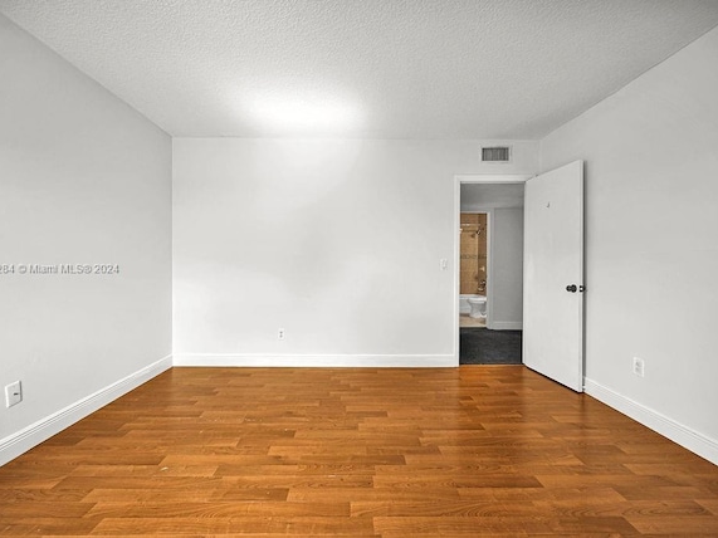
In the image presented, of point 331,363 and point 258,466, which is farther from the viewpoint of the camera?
point 331,363

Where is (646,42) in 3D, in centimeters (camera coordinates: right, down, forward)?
(179, -141, 228)

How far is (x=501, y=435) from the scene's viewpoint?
2452mm

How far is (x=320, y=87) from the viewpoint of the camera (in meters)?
2.84

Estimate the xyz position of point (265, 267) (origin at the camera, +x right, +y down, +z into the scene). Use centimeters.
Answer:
(-105, -2, 411)

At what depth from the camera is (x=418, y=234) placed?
13.5 feet

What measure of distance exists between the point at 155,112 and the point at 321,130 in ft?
5.10

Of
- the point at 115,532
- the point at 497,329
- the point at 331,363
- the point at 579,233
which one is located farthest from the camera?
the point at 497,329

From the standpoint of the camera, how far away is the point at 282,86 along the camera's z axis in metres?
2.82

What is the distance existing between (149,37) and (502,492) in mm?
3267

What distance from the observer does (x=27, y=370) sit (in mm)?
2242

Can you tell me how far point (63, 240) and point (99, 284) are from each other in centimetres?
49

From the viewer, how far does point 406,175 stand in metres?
4.10

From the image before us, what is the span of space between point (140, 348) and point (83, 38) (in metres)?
2.52

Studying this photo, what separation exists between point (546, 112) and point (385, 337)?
2.73m

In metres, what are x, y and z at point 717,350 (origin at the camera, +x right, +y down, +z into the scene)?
(2.10, 0.47, 2.15)

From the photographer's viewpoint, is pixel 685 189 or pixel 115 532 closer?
pixel 115 532

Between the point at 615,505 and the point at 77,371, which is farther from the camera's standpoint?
the point at 77,371

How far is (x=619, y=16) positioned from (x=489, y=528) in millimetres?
2722

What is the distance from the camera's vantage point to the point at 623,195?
2877mm

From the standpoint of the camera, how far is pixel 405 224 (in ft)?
13.5

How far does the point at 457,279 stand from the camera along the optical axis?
4099mm

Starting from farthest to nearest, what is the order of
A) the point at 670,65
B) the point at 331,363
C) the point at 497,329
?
the point at 497,329, the point at 331,363, the point at 670,65
